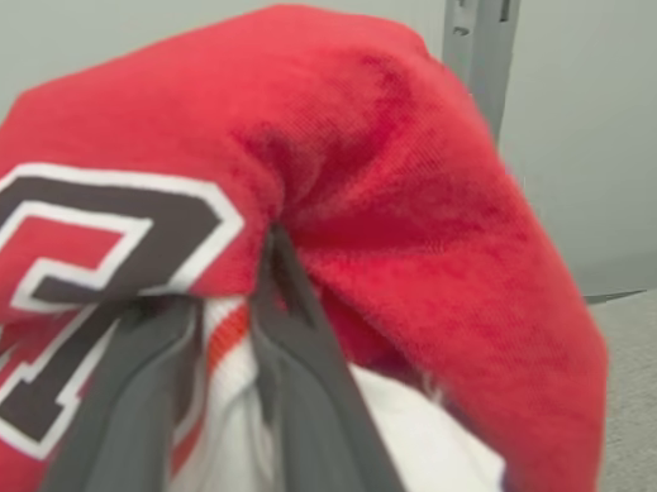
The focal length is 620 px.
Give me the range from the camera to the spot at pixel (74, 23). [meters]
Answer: It's about 0.465 m away.
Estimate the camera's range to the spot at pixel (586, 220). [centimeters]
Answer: It's 80.4 cm away.
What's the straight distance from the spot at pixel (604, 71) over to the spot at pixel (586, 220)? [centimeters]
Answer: Around 19.2 cm.
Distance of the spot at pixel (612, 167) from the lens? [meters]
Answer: That's 0.765 m.
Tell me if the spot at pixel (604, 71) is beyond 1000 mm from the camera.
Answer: No
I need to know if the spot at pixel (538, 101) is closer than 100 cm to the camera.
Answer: Yes
